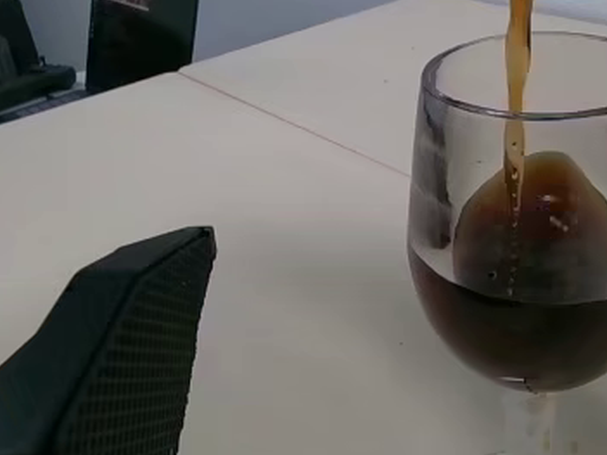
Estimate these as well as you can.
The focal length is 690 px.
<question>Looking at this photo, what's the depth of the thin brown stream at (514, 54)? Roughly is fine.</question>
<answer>That's 0.17 meters.</answer>
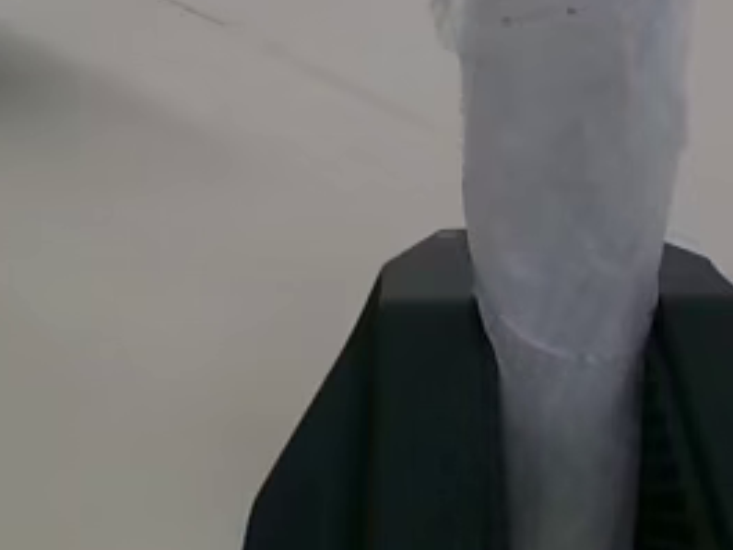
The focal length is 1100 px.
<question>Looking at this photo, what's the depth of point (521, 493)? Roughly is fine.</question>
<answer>That's 0.07 meters.</answer>
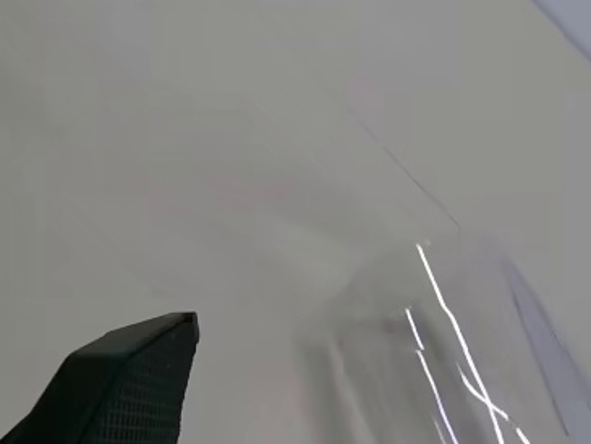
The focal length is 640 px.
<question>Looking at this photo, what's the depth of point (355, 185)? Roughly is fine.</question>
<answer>That's 0.29 meters.</answer>
